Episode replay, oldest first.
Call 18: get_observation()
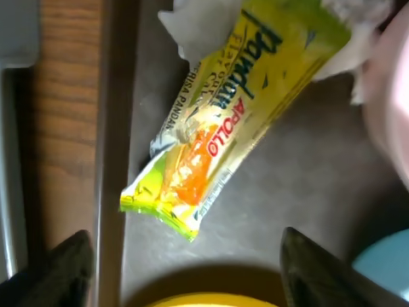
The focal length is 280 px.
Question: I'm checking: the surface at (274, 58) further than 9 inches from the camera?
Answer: No.

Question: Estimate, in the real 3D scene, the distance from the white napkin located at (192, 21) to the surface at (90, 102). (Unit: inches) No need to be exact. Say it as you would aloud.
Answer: Three inches.

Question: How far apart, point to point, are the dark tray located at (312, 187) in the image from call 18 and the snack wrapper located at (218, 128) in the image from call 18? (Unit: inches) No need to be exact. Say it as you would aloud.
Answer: Three inches.

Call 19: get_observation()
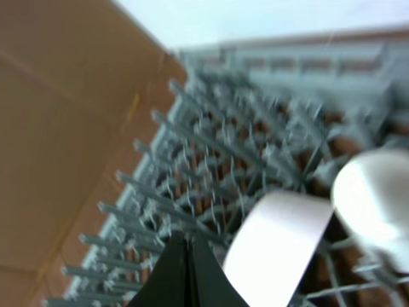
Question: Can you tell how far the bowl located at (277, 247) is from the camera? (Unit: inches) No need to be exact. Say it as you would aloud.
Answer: Eight inches.

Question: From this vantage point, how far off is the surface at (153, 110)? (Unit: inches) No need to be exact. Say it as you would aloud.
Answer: Twenty-four inches.

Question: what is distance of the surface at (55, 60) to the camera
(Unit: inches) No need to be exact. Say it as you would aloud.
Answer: Twenty-one inches.

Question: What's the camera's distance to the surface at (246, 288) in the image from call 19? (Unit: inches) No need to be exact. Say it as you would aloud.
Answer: Eight inches.

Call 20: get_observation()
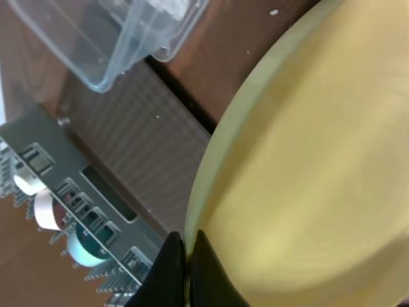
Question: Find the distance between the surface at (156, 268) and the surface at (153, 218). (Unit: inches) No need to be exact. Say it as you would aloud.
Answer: Twenty inches.

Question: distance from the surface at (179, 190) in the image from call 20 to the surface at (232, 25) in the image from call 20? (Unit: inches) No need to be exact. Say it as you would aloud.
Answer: Eleven inches.

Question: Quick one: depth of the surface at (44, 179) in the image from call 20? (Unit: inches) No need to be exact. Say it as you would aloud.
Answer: Twenty inches.

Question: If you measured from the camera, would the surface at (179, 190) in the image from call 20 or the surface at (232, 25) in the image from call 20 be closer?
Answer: The surface at (232, 25) in the image from call 20.

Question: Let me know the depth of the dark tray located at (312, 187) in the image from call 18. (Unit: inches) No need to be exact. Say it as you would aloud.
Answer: Six inches.

